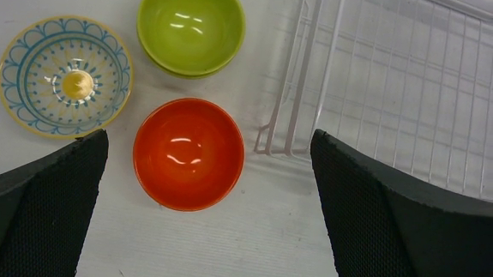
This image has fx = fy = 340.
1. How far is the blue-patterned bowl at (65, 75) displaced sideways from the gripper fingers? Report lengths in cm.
15.9 centimeters left
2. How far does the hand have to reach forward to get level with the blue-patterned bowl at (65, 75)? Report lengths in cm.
17.2 centimeters
